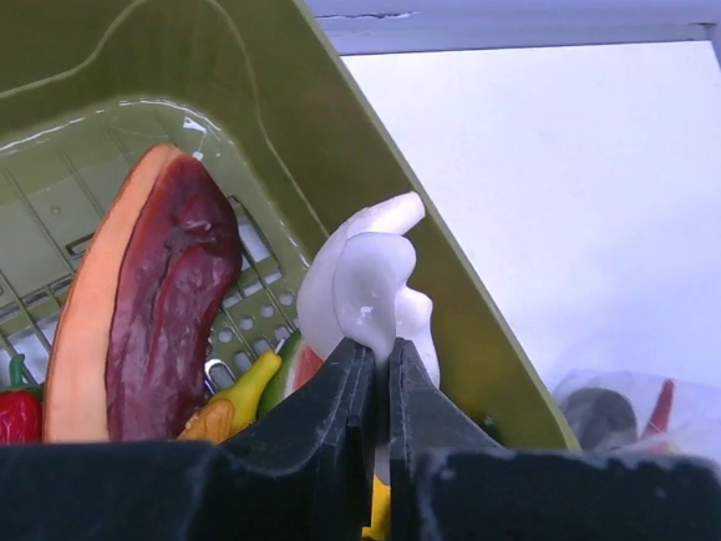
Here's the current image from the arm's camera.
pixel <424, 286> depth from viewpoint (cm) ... 29
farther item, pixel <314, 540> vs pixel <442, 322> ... pixel <442, 322>
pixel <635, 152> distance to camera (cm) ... 55
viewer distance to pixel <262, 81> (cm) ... 32
